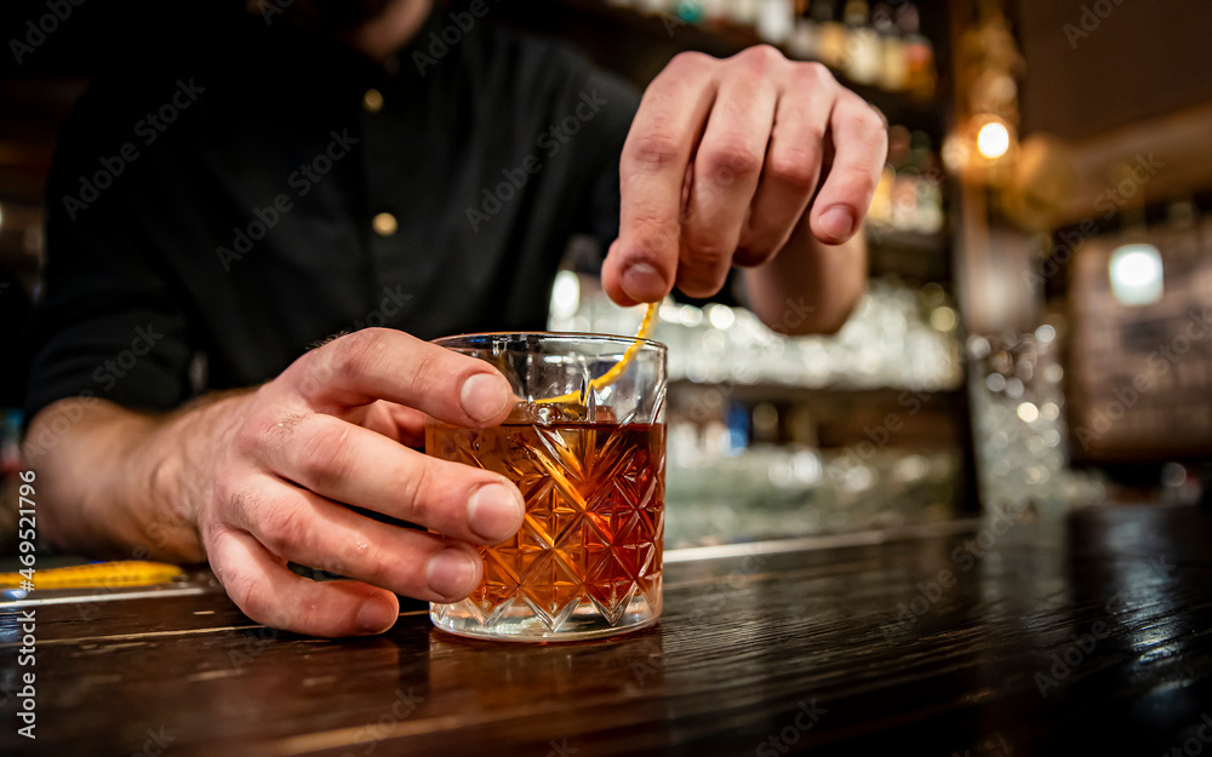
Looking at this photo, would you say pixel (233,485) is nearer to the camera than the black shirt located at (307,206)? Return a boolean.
true
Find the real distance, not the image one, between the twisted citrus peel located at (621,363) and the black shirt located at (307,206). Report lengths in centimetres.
43 centimetres
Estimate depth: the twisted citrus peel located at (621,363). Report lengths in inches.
15 inches
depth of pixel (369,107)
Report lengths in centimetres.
74 centimetres
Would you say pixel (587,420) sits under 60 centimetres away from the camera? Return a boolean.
true
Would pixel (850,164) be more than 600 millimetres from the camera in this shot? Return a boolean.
false
